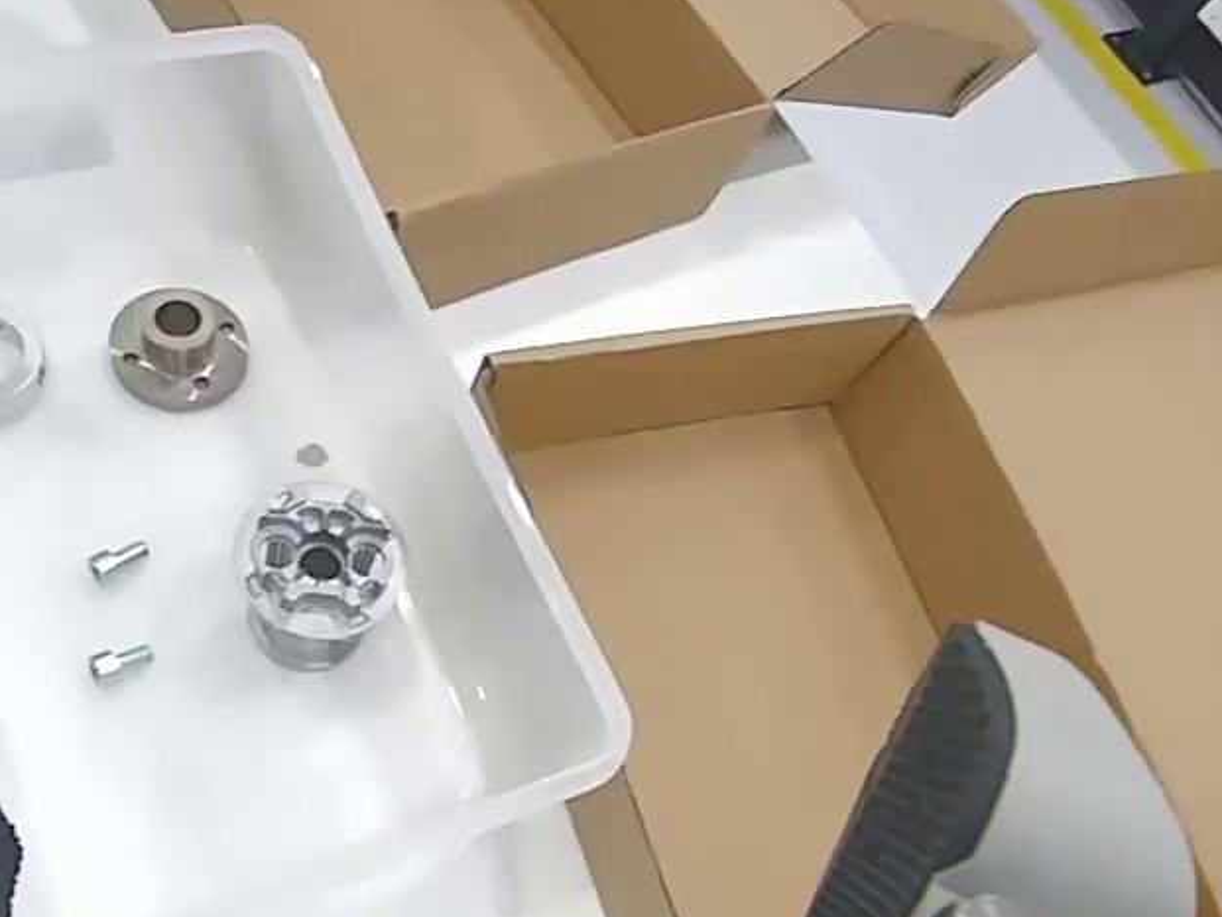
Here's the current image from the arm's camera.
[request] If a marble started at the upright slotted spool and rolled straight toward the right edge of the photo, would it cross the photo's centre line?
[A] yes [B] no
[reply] [A] yes
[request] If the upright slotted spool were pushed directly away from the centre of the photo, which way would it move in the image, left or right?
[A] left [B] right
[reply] [A] left
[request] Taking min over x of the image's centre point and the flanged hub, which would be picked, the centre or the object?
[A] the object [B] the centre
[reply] [A] the object
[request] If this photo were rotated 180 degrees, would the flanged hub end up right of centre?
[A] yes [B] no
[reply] [A] yes
